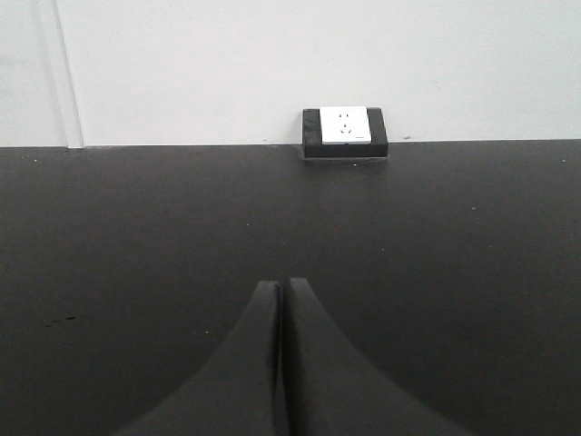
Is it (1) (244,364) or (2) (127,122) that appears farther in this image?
(2) (127,122)

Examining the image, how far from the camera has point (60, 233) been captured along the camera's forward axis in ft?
1.78

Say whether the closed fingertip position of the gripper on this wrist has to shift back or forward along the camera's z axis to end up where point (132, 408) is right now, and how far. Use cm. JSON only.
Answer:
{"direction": "forward", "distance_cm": 18.7}

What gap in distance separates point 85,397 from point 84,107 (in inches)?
25.67

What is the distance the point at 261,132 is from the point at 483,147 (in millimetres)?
413

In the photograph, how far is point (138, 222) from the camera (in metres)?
0.57

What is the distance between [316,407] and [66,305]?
0.41 metres

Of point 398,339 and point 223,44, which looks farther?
point 223,44

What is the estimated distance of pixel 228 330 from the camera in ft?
1.24

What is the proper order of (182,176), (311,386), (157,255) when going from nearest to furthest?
(311,386) → (157,255) → (182,176)

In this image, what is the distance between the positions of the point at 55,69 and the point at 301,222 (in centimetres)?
56.4

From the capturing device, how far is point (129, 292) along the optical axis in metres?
0.43

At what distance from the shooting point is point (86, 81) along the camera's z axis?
824mm

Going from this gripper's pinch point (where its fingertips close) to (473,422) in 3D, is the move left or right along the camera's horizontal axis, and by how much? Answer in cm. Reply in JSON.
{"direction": "right", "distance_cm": 12.6}

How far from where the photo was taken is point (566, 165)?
73.6cm

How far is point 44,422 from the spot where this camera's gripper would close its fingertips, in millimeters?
265

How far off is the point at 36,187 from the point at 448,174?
635 mm

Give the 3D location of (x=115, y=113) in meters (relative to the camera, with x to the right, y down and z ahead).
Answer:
(-0.309, -0.160, 0.848)

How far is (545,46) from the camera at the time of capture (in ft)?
2.63

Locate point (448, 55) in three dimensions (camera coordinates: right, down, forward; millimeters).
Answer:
(304, -255, 809)

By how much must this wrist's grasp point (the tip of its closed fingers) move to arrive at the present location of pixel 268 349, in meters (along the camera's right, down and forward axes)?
(-0.002, -0.002, -0.038)

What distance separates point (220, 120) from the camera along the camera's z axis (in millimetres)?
855

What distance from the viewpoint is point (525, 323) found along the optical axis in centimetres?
38.2

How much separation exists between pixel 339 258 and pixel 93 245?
0.920ft

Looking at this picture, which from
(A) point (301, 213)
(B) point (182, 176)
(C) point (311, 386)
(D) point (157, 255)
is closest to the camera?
(C) point (311, 386)

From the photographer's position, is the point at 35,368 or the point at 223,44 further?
the point at 223,44

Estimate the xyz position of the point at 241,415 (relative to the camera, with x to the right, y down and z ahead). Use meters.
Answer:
(-0.005, 0.030, 0.061)
